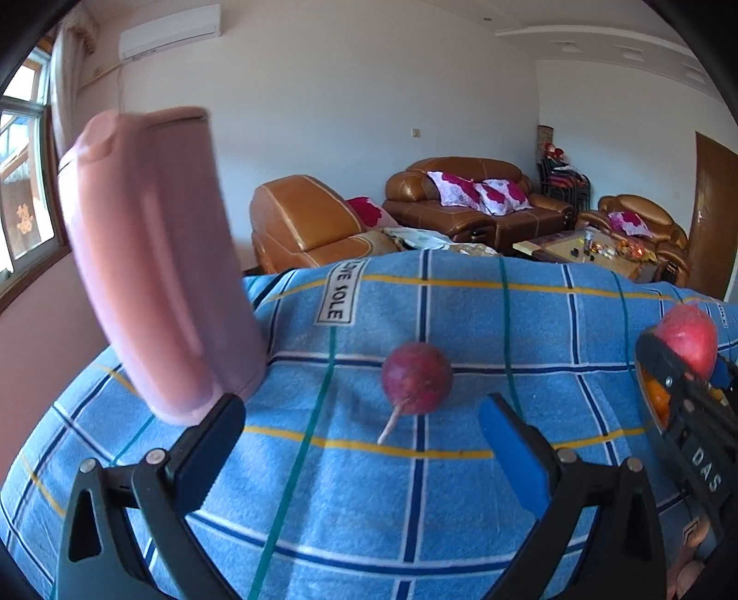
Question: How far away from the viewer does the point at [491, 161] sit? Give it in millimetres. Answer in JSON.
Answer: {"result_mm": 2585}

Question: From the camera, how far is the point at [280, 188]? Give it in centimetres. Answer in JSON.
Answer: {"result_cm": 113.0}

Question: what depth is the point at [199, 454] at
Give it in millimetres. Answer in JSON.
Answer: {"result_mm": 68}

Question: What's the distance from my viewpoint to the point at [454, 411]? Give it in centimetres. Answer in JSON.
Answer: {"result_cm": 19.7}

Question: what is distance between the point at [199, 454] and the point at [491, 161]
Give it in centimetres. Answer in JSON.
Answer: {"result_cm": 343.2}

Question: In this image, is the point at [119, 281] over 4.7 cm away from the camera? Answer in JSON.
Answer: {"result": true}

